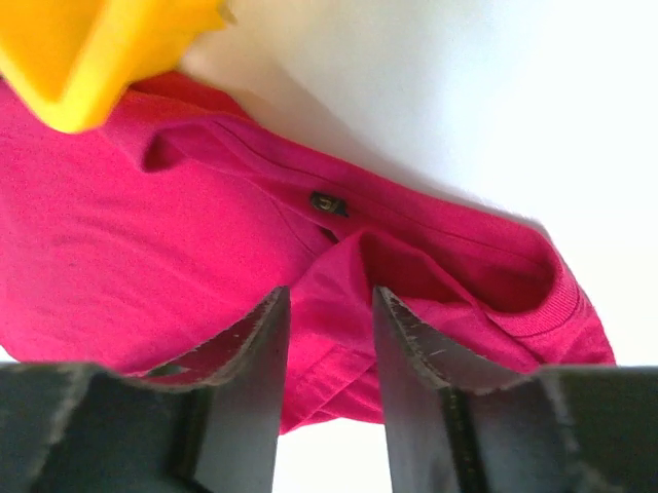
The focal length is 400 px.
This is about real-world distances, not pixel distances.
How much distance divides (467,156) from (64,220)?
294mm

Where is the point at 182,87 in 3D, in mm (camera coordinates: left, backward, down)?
(67, -178, -72)

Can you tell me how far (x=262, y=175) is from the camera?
178 millimetres

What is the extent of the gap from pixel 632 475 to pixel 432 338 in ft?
0.21

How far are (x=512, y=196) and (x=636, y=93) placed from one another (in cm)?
4.8

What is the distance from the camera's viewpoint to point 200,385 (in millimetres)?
61

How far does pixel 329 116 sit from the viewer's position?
0.17m

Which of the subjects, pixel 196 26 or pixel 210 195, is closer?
pixel 196 26

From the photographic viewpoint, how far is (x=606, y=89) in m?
0.12

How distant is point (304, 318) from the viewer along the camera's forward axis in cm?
21.9

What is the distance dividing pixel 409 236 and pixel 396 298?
5.1 centimetres

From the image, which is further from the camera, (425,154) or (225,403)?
(425,154)

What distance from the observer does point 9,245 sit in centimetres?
36.4

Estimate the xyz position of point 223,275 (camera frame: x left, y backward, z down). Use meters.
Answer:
(0.068, -0.250, 0.016)

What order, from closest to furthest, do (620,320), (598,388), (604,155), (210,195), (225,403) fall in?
(598,388) → (225,403) → (604,155) → (620,320) → (210,195)

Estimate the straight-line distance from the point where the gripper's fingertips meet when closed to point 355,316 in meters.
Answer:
0.05

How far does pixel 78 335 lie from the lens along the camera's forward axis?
40.3 cm

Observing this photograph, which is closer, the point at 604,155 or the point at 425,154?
the point at 604,155

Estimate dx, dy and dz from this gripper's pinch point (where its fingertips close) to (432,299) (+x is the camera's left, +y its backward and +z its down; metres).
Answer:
(-0.044, -0.024, 0.005)

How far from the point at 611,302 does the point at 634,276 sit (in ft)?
0.05

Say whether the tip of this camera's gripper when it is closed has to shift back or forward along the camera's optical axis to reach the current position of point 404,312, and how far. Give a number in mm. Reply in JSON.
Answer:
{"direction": "back", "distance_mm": 37}

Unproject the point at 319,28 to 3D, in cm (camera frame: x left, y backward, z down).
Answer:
(0.6, -15.4, -8.5)

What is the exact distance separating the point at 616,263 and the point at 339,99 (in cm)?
12.4

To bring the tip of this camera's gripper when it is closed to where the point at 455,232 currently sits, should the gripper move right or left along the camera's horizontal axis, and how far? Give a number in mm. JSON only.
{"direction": "right", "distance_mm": 51}

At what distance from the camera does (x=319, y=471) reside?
1.071ft

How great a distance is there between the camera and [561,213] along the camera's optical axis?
14.9cm

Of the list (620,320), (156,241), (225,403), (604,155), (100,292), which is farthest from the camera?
(100,292)
